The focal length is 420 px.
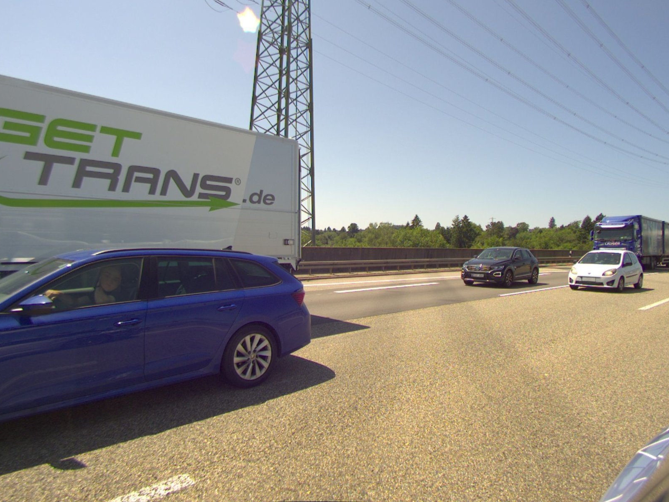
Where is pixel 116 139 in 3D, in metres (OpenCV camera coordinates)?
(-3.37, -1.65, 6.27)

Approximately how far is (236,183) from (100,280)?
4.37 m

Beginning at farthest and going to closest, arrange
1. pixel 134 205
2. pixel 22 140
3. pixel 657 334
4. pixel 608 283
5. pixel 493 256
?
1. pixel 493 256
2. pixel 608 283
3. pixel 657 334
4. pixel 134 205
5. pixel 22 140

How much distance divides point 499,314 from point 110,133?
8.31 meters

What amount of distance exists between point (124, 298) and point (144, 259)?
0.38 m

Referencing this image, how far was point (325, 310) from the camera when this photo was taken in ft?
32.2

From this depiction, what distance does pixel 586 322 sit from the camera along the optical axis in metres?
8.57

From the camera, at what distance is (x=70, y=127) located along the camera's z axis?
590 centimetres

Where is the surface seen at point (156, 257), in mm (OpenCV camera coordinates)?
(-1718, 66, 3938)

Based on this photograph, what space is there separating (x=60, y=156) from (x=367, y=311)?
6.57 metres

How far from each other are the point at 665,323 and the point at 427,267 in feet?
59.8

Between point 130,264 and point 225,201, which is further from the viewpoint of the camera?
point 225,201

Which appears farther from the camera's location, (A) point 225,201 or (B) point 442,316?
(B) point 442,316

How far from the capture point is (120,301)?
11.5 ft

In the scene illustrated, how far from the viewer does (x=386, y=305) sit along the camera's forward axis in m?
10.5

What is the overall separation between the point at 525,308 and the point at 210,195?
25.8 feet

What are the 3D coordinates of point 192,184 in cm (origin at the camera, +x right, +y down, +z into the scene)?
(-246, -111, 711)

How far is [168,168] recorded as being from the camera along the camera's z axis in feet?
22.4

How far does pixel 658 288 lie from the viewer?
621 inches

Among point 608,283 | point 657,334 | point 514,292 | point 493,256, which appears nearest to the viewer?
point 657,334

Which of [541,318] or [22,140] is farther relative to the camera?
[541,318]

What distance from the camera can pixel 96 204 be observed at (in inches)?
240

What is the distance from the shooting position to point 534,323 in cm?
834
